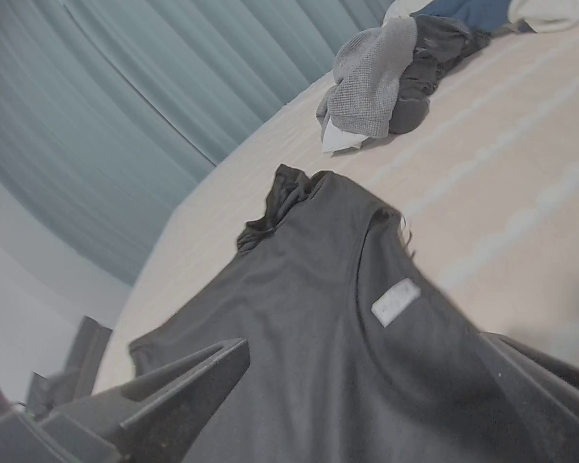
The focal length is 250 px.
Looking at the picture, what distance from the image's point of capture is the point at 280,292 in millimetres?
254

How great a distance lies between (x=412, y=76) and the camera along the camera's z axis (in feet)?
0.900

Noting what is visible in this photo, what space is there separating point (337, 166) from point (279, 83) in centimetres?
122.8

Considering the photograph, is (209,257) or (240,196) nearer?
(209,257)

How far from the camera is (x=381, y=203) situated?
0.207 metres

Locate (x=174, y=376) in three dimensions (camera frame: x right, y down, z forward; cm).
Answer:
(-3.6, 4.2, 6.9)

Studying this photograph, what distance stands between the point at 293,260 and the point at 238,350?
18.0 centimetres

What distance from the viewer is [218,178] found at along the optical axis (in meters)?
1.012

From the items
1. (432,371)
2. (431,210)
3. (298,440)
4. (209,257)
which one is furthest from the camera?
(209,257)

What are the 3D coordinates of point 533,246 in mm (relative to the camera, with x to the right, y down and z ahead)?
(141, 12, 102)

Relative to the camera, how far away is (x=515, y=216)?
0.119 meters

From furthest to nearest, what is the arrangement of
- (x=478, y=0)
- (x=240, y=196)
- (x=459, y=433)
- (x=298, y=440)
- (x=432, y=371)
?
(x=240, y=196) → (x=478, y=0) → (x=298, y=440) → (x=432, y=371) → (x=459, y=433)

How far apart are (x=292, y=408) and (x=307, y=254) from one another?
14.1 cm

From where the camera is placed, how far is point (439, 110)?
24.7 centimetres

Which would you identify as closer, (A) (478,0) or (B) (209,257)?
(A) (478,0)

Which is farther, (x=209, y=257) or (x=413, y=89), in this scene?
(x=209, y=257)

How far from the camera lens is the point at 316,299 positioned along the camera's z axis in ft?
0.693

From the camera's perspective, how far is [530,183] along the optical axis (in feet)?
0.393

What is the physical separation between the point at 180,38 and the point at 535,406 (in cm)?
170.4

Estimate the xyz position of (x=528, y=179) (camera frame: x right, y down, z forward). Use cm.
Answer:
(16.6, -3.6, 12.2)

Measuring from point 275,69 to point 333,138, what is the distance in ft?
3.968

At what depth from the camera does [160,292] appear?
625 mm

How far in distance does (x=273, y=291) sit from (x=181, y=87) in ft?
4.940
